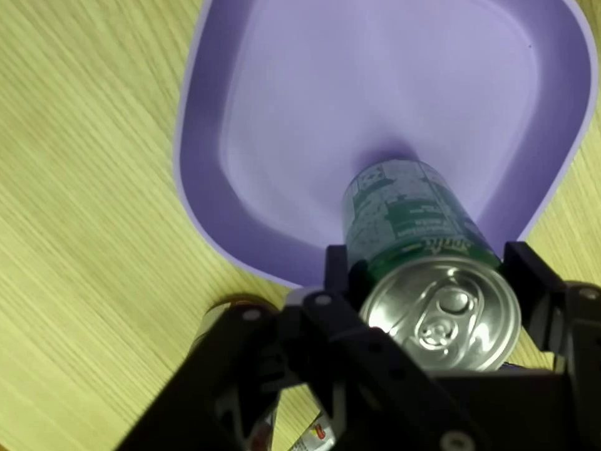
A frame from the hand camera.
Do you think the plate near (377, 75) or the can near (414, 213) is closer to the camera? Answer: the can
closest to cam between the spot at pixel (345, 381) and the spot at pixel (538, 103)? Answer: the spot at pixel (345, 381)
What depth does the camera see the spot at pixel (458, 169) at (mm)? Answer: 247mm
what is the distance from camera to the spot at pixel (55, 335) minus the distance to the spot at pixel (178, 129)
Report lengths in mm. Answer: 102mm
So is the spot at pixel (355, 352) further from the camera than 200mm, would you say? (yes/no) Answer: no
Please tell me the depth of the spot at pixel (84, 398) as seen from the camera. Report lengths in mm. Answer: 347mm
